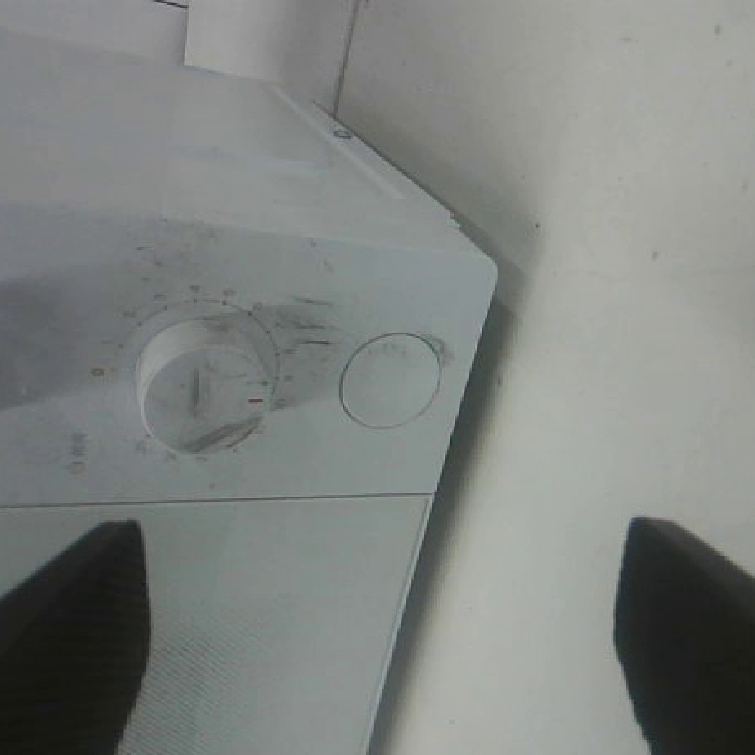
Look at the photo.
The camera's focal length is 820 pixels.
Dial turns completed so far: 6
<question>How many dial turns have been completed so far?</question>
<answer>6 turns</answer>
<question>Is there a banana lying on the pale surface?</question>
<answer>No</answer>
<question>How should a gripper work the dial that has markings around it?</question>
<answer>Grip its sides and twist gently</answer>
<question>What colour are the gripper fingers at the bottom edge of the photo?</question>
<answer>The gripper fingers are black.</answer>
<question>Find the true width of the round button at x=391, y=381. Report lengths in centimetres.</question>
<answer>3.4 centimetres</answer>
